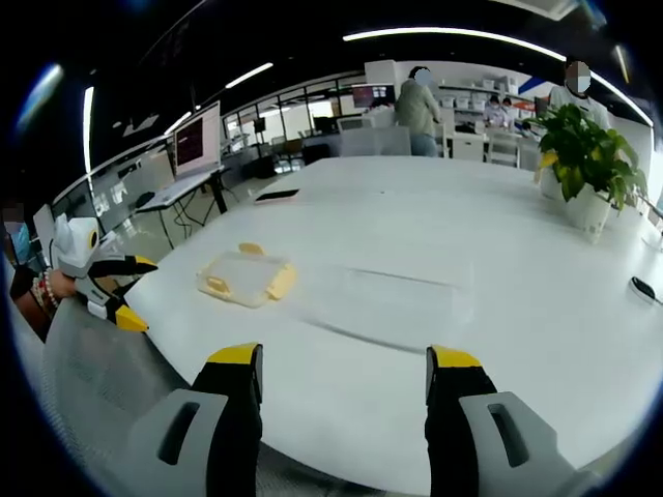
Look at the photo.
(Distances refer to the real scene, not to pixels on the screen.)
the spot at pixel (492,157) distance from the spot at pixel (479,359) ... 313.2 cm.
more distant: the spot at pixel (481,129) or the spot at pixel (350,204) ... The spot at pixel (481,129).
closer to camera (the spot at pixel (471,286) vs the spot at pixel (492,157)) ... The spot at pixel (471,286).
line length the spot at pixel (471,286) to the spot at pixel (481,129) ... 490.3 cm.
